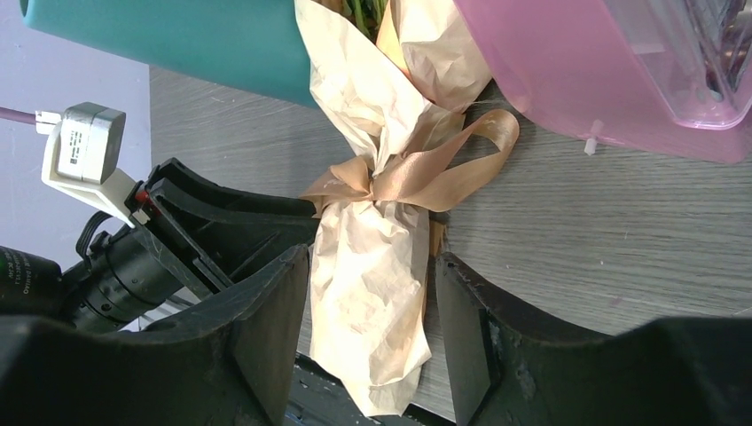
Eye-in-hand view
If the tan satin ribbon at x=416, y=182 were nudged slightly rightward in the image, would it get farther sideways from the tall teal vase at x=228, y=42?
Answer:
yes
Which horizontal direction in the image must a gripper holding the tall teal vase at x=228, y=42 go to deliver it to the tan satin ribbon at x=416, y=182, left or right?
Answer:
right
